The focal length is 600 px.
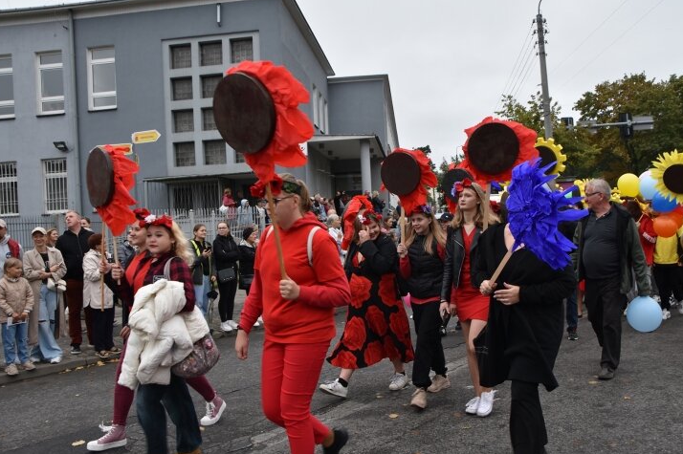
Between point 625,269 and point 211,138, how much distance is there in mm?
18699

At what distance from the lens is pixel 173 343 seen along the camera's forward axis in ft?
13.4

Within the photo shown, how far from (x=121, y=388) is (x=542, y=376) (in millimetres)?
3078

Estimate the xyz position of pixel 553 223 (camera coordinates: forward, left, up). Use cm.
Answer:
(367, -129, 2)

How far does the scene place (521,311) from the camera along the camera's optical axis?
3835mm

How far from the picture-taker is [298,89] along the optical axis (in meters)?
3.35

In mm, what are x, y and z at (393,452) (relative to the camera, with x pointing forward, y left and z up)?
(4263, -368, -1592)

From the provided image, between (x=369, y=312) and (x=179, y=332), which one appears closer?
(x=179, y=332)

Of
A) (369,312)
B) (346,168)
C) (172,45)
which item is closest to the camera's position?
(369,312)

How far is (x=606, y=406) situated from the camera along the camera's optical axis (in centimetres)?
505

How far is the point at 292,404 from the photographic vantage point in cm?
344

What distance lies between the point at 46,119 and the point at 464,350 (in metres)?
21.3

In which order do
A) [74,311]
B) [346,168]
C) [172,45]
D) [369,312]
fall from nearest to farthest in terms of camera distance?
[369,312] < [74,311] < [172,45] < [346,168]

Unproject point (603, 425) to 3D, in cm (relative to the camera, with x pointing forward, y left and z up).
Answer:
(458, -199, -152)

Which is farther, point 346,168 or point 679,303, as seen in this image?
point 346,168

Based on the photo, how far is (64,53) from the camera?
2348 cm

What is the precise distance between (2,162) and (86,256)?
60.9 ft

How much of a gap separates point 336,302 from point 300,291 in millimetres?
238

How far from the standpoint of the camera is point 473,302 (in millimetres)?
5113

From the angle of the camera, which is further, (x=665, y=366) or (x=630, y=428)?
(x=665, y=366)

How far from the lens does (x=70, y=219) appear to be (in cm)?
847

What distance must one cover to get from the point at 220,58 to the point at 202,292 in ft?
49.1

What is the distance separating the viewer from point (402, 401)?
5.53 meters
